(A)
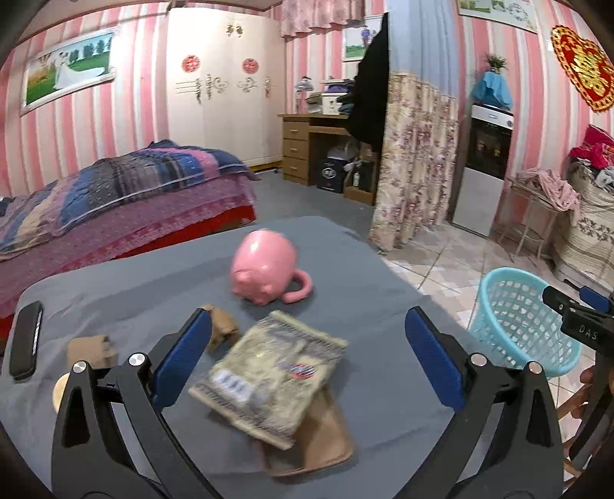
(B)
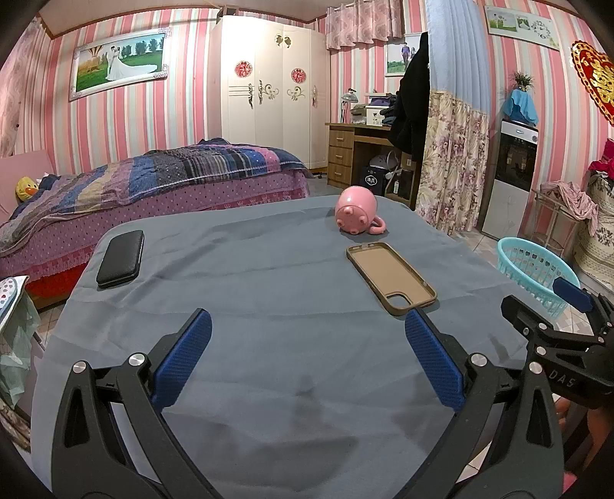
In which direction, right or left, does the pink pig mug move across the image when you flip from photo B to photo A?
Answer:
Left
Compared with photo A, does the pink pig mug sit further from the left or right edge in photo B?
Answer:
Left
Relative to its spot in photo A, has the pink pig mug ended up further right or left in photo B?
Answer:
Right
